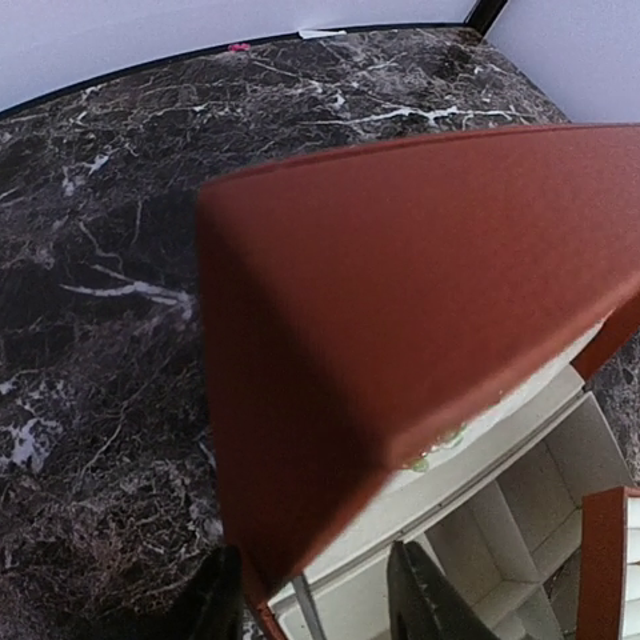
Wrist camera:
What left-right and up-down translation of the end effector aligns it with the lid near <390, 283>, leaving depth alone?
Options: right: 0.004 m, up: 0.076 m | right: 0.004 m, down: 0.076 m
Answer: right: 0.004 m, up: 0.076 m
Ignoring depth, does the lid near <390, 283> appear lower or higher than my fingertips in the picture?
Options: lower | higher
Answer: higher
